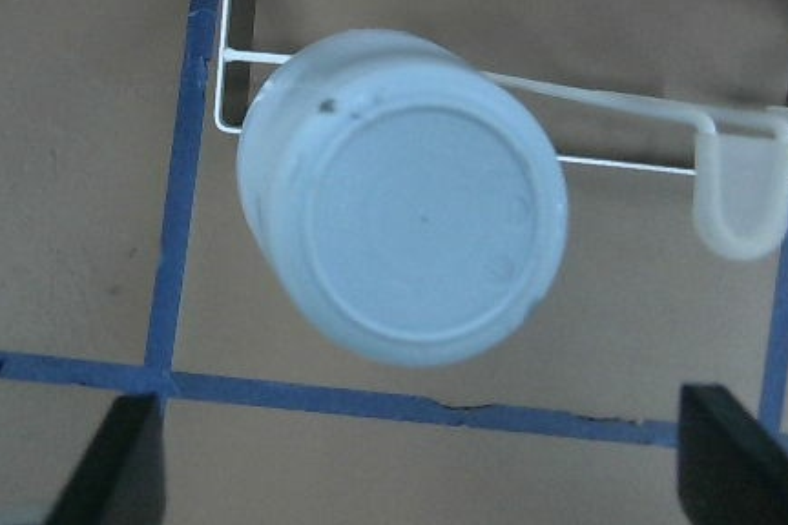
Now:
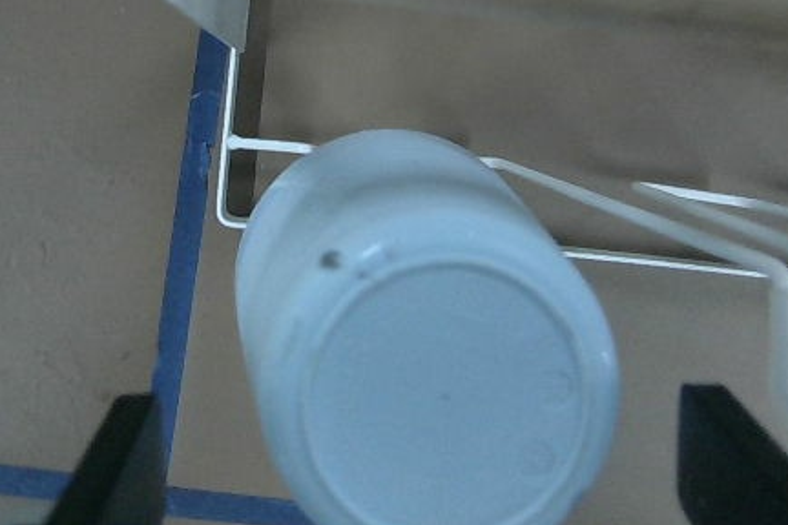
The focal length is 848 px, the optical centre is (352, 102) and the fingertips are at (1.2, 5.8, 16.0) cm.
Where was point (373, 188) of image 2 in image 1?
[361, 59]
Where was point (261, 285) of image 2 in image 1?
[265, 140]
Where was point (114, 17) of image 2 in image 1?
out of view
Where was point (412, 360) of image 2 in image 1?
[396, 187]
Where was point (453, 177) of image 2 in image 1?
[431, 51]
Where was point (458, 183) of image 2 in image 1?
[435, 54]
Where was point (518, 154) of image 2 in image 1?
[490, 64]
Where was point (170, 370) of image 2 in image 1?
[173, 266]
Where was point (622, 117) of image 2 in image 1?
[585, 31]
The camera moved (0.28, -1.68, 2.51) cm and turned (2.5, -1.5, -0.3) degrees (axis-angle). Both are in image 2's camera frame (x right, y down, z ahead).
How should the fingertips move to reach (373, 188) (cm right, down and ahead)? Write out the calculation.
Match in image 1: (361, 59)
Lens distortion: small
Without the rotation = (361, 59) rotated by (-2.5, 1.5, 0.3) degrees = (383, 96)
Shift in y = 96 - 188 = -92 px
Pixels from centre = 96 - 102 = -6 px
Depth = (focal length × move down - pixels from centre × move ahead) / shift = (848 × (-1.68) - (-6) × 2.51) / (-92) = (-1424.64 - (-15.06)) / (-92) = -1409.58 / (-92) = 15.3 cm
Right of the camera = (x - centre x) × depth / focal length = (373 - 352) × 15.3 / 848 = 0.4 cm
Down from the camera = (y - centre y) × depth / focal length = (188 - 102) × 15.3 / 848 = 1.6 cm
Offset = (right, down, depth) - fingertips = (0.4, 1.6, 15.3) - (1.2, 5.8, 16.0) = (-0.8, -4.2, -0.7) cm
Would closing now pinch that exact spot? no
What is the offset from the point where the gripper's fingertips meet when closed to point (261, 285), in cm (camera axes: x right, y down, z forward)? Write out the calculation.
Match in image 1: (265, 140)
Lens distortion: small
Without the rotation = (265, 140) rotated by (-2.5, 1.5, 0.3) degrees = (287, 177)
Shift in y = 177 - 285 = -108 px
Pixels from centre = 177 - 102 = 75 px
Depth = (focal length × move down - pixels from centre × move ahead) / shift = (848 × (-1.68) - 75 × 2.51) / (-108) = (-1424.64 - 188.25) / (-108) = -1612.89 / (-108) = 14.9 cm
Right of the camera = (x - centre x) × depth / focal length = (261 - 352) × 14.9 / 848 = -1.6 cm
Down from the camera = (y - centre y) × depth / focal length = (285 - 102) × 14.9 / 848 = 3.2 cm
Offset = (right, down, depth) - fingertips = (-1.6, 3.2, 14.9) - (1.2, 5.8, 16.0) = (-2.8, -2.6, -1.1) cm
Would closing now pinch that exact spot? no
